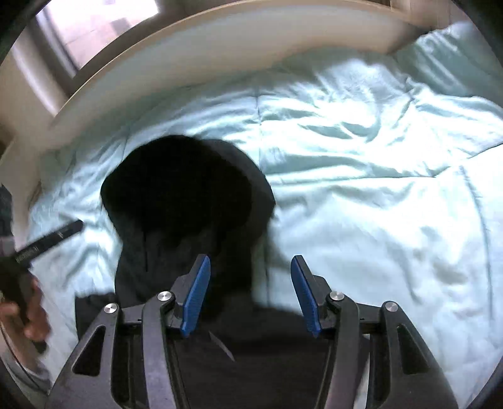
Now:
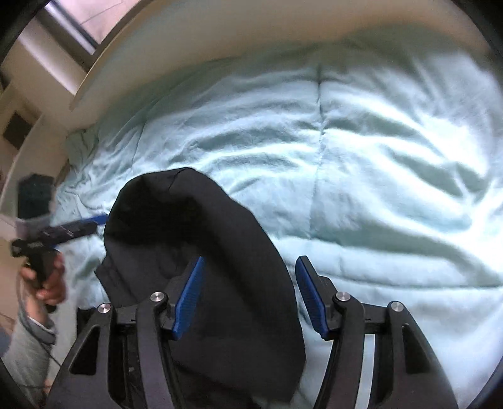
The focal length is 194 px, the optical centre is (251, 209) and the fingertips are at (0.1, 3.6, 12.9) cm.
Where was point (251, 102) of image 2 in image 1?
[215, 112]
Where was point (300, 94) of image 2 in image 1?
[245, 104]
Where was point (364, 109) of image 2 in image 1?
[283, 107]
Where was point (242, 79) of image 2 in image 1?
[206, 98]
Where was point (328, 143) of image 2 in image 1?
[264, 129]
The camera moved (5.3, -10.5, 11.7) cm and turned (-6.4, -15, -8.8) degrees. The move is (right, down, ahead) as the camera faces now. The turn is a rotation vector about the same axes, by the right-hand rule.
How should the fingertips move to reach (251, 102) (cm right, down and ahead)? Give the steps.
Match in image 1: (215, 112)
Lens distortion: too large to triangulate
Depth by eye ≈ 23.0 cm
Right of the camera ≈ 0.0 cm
Down from the camera ≈ -14.2 cm
From the fingertips = (right, down, depth) − fingertips = (0.0, -14.2, 23.0) − (0.1, 3.6, 12.9) = (-0.1, -17.8, 10.1) cm
Between the fingers? no
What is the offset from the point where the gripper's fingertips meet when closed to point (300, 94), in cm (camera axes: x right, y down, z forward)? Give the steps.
Match in image 1: (245, 104)
Lens distortion: too large to triangulate
Depth by eye ≈ 20.2 cm
Right of the camera ≈ 6.0 cm
Down from the camera ≈ -14.1 cm
From the fingertips = (right, down, depth) − fingertips = (6.0, -14.1, 20.2) − (0.1, 3.6, 12.9) = (5.9, -17.7, 7.3) cm
Between the fingers? no
